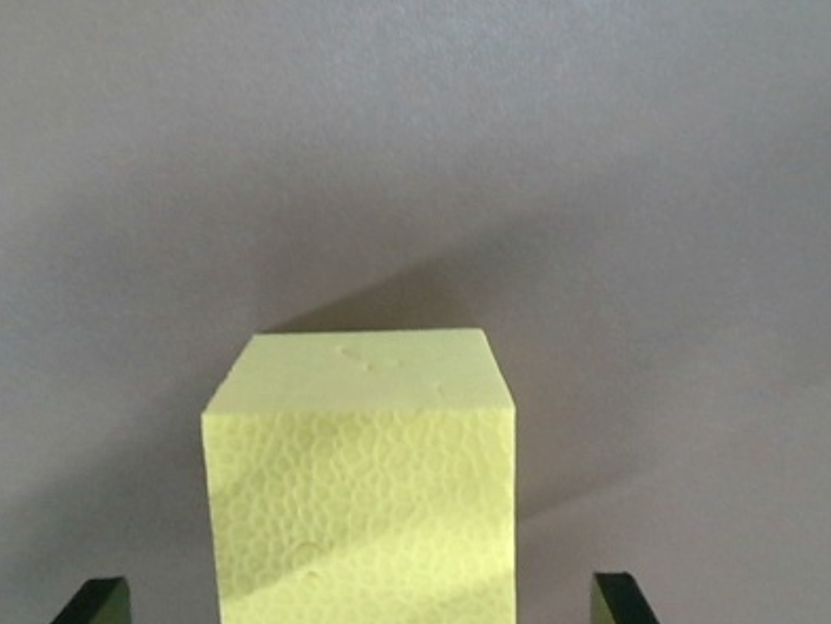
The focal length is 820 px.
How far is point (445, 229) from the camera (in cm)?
20.8
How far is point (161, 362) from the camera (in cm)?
21.4
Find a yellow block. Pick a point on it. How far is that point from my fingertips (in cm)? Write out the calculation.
Where the fingertips would meet: pixel (361, 593), depth ≈ 16.4 cm
Yellow block: pixel (356, 449), depth ≈ 16.0 cm
Forward = object depth - fingertip depth = 16.0 - 16.4 = -0.4 cm
Right of the fingertips ≈ -0.1 cm
Down from the fingertips ≈ -3.0 cm
Total distance = √(forward² + right² + down²) = √((-0.4)² + (-0.1)² + (-3.0)²) = 3.0 cm
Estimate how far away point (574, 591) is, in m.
0.231
